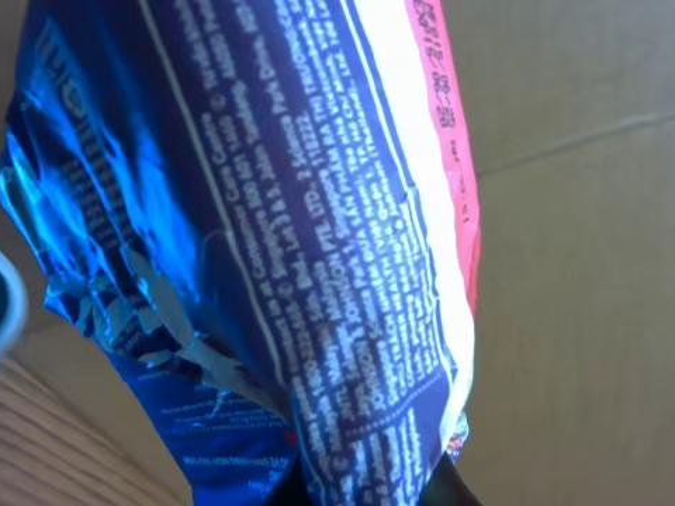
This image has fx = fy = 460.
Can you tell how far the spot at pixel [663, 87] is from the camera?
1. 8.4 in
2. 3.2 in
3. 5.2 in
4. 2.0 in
1
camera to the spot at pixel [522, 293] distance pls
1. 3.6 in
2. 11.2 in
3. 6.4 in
2
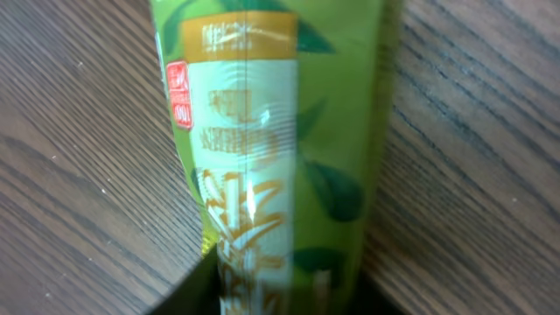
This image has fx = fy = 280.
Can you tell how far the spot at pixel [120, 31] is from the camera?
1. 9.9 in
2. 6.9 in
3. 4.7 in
3
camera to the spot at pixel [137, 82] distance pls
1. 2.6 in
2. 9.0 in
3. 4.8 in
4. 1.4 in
3
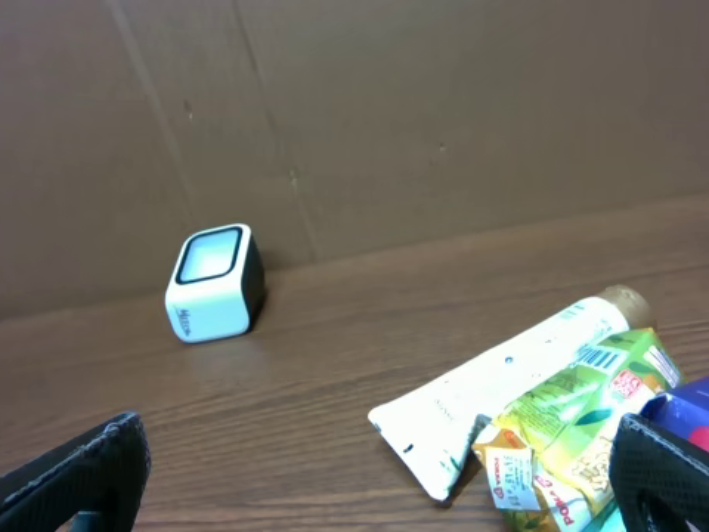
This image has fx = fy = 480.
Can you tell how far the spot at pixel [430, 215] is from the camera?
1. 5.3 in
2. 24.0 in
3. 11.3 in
2
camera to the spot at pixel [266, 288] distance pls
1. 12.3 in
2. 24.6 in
2
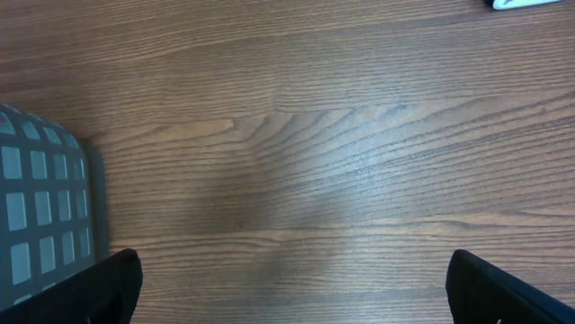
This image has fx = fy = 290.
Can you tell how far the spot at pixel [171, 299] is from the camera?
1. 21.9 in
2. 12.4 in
2
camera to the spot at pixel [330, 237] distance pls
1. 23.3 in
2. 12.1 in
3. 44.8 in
2
